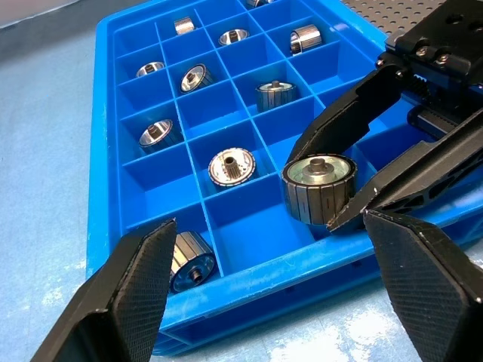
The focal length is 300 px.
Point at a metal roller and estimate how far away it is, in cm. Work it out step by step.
Pixel: (319, 181)
Endpoints: (284, 189), (355, 189)
Size in pixels = 355 − 284 = 71 px
Physical size ≈ 3.4 cm
Depth = focal length × physical size ÷ size in pixels = 300 × 3.4 ÷ 71 = 14.4 cm
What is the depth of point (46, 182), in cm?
28.8
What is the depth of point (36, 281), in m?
0.224
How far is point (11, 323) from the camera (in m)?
0.209
